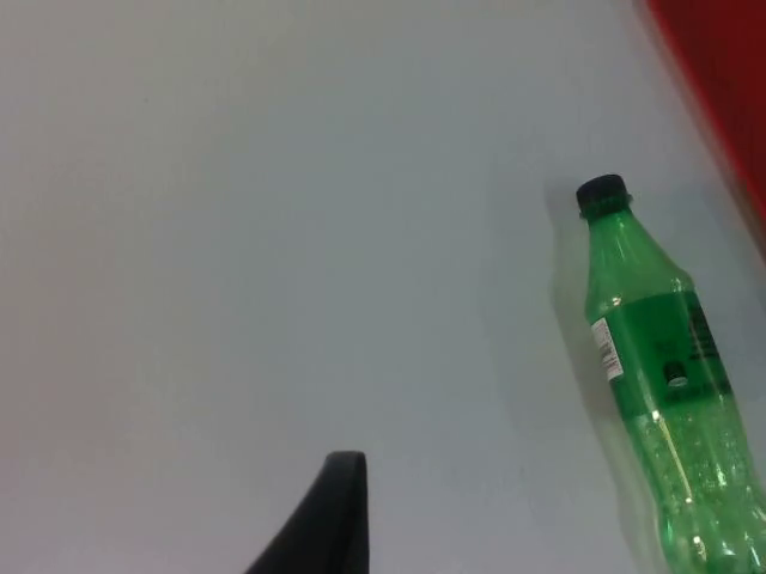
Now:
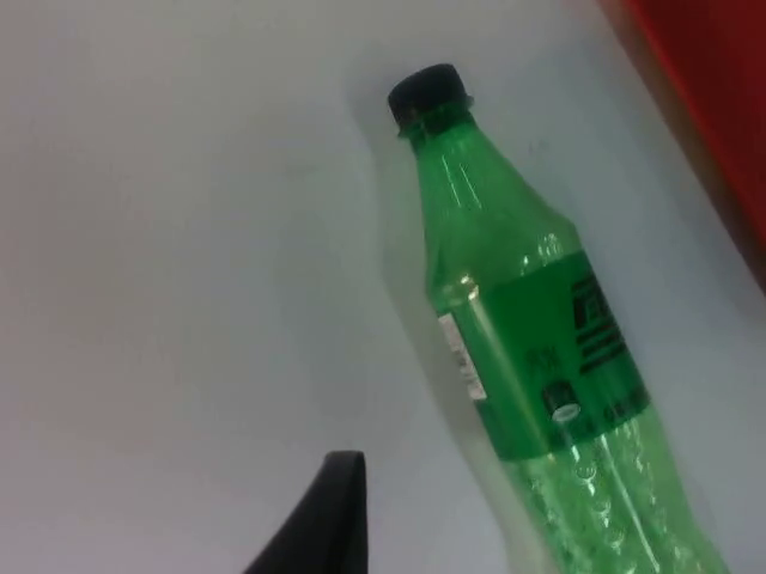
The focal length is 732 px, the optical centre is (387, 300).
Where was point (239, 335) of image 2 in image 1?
[456, 323]
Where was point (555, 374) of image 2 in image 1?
[673, 357]
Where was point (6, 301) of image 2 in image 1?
[322, 277]
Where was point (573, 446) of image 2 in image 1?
[681, 403]
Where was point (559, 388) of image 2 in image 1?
[675, 365]
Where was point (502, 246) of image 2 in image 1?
[643, 280]
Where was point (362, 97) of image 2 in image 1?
[552, 196]
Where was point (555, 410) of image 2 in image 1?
[671, 379]
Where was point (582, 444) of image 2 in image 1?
[686, 402]
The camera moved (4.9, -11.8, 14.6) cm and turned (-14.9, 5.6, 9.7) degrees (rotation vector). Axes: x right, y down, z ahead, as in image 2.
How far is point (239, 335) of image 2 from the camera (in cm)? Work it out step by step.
In image 1: (456, 323)
Lens distortion: small
With the camera's turn undone = (456, 323) rotated by (14.9, -5.6, -9.7) degrees = (372, 125)
Parallax in y = 125 − 335 = -210 px
Pixels from centre = 125 − 300 = -175 px
Depth = (focal length × move down − pixels from centre × move ahead) ÷ parallax = (732 × (-11.8) − (-175) × 14.6) ÷ (-210) = (-8637.6 − (-2555)) ÷ (-210) = -6082.6 ÷ (-210) = 29.0 cm
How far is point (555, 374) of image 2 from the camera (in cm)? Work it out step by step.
In image 1: (673, 357)
Lens distortion: small
With the camera's turn undone = (673, 357) rotated by (14.9, -5.6, -9.7) degrees = (588, 124)
Parallax in y = 124 − 374 = -250 px
Pixels from centre = 124 − 300 = -176 px
Depth = (focal length × move down − pixels from centre × move ahead) ÷ parallax = (732 × (-11.8) − (-176) × 14.6) ÷ (-250) = (-8637.6 − (-2569.6)) ÷ (-250) = -6068 ÷ (-250) = 24.3 cm
